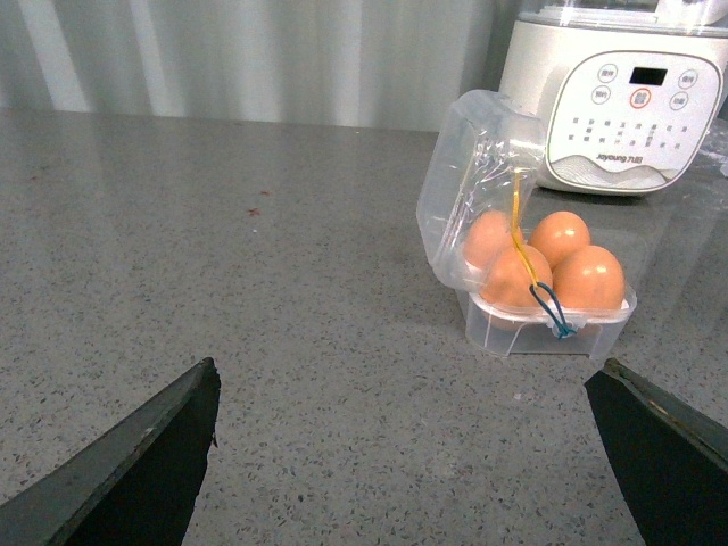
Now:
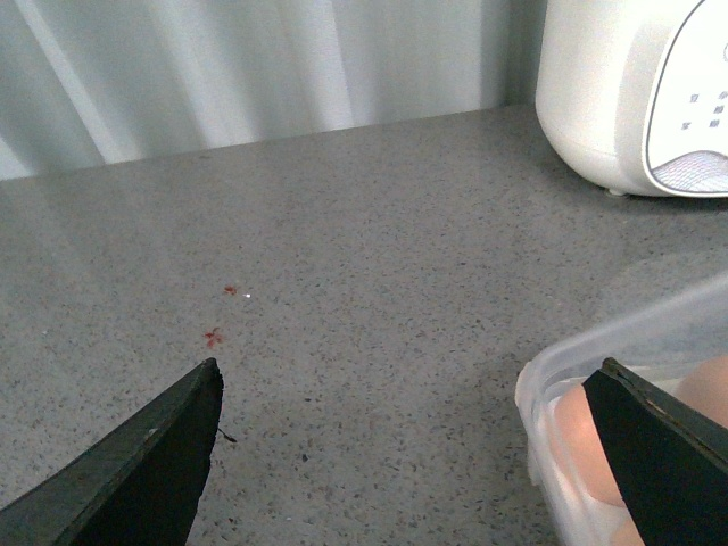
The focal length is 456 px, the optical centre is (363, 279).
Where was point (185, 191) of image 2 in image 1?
[223, 141]
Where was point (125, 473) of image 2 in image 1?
on the gripper
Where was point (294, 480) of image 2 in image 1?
[306, 274]
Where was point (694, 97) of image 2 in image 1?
[576, 119]
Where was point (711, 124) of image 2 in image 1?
[584, 139]
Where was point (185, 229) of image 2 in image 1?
[225, 161]
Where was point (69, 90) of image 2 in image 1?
[141, 51]
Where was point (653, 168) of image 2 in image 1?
[551, 162]
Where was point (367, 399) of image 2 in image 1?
[354, 250]
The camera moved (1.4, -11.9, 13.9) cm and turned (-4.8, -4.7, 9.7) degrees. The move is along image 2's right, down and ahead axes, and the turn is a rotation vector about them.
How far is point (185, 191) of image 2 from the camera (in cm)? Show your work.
In image 1: (223, 141)
Lens distortion: small
With the camera's turn undone = (223, 141) rotated by (4.8, 4.7, -9.7) degrees = (235, 125)
Parallax in y = 125 − 191 = -66 px
Pixels from centre = 125 − 279 = -154 px
Depth = (focal length × move down − pixels from centre × move ahead) / parallax = (456 × (-11.9) − (-154) × 13.9) / (-66) = (-5426.4 − (-2140.6)) / (-66) = -3285.8 / (-66) = 49.8 cm
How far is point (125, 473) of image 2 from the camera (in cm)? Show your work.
In image 1: it moves with the camera, so can't triangulate
Depth ≈ 6.5 cm
